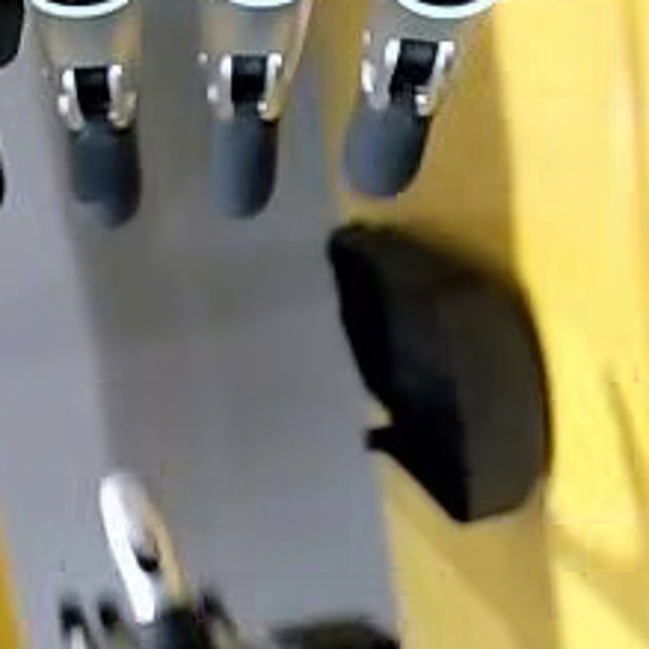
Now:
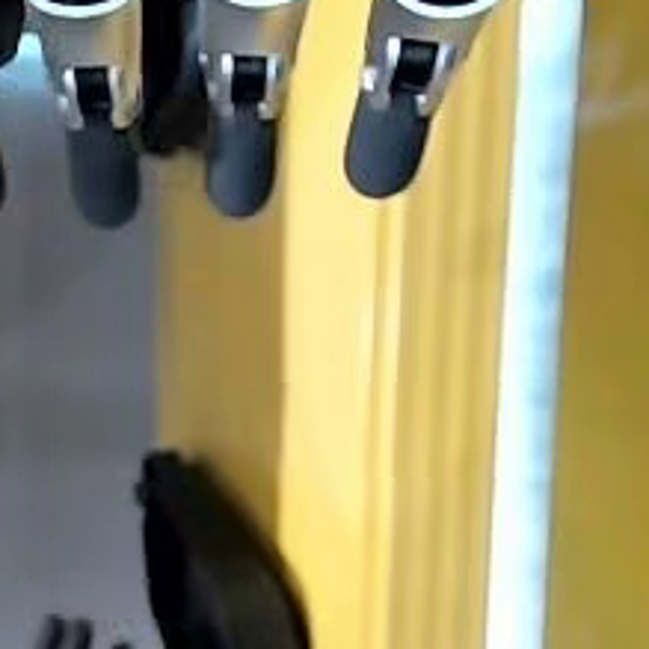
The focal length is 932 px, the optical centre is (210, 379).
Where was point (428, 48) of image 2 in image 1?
on the gripper
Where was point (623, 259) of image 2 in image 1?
out of view
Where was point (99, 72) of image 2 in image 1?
on the gripper
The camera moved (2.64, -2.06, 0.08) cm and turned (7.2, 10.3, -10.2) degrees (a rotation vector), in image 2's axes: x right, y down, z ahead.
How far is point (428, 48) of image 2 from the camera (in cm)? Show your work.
Match in image 1: it moves with the camera, so can't triangulate
Estimated depth ≈ 14.1 cm
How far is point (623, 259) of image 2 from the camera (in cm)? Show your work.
Match in image 1: out of view, so can't triangulate
Estimated depth ≈ 59.4 cm
